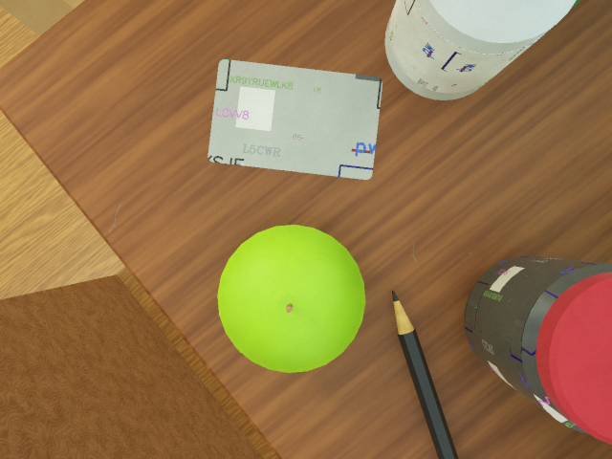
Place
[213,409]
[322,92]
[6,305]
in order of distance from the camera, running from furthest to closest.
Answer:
[213,409] → [6,305] → [322,92]

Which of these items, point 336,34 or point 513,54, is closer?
point 513,54

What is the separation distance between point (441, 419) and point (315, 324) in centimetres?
10.0

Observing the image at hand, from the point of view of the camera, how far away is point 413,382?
288mm

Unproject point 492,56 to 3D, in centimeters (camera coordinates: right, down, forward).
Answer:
(7.3, -6.8, 22.2)

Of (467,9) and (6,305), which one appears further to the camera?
(6,305)

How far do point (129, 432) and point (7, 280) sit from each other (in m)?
0.57

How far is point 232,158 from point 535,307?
163 millimetres

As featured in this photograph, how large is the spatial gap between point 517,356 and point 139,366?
834 mm

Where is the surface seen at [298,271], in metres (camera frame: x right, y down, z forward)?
(-0.003, 0.017, 0.233)

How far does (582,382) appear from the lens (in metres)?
0.19

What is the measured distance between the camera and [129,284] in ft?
3.82

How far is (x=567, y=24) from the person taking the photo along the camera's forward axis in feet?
0.97

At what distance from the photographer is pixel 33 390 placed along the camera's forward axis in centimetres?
65.0

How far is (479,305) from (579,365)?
0.252 ft

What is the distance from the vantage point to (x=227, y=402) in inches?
45.78

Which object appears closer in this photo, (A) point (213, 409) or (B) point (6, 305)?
(B) point (6, 305)

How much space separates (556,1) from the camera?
0.20 m

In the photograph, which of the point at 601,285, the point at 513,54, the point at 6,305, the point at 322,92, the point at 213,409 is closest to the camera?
the point at 601,285

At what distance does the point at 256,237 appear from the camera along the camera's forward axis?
251 millimetres

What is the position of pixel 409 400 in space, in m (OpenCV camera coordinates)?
(0.054, 0.089, 0.293)

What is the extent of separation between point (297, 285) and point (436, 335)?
0.10 metres

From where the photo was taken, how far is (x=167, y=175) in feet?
0.96
